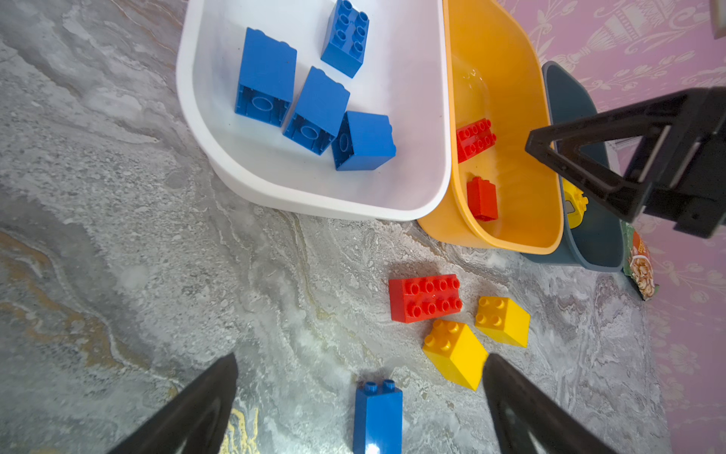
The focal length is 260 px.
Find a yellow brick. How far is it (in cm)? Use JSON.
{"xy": [455, 350], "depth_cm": 20.1}
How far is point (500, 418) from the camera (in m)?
0.08
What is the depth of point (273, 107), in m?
0.17
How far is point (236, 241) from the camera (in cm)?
16.4
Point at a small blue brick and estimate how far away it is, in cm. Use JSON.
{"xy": [346, 36], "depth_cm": 20.7}
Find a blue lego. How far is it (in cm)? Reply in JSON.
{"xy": [266, 87], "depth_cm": 15.6}
